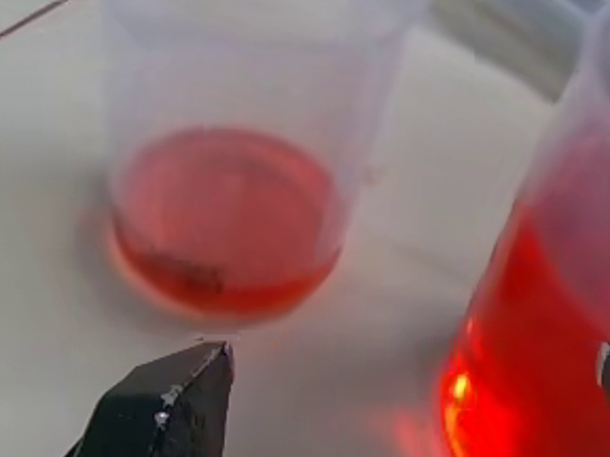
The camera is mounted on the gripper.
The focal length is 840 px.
farther from lens, the spot at pixel (458, 5) or the spot at pixel (100, 339)	the spot at pixel (458, 5)
the spot at pixel (346, 183)–the spot at pixel (390, 324) distance	4.2 cm
sensor-to-spot at pixel (346, 183) distance	23.7 cm
the spot at pixel (390, 324) vs the spot at pixel (51, 34) nearer camera	the spot at pixel (390, 324)
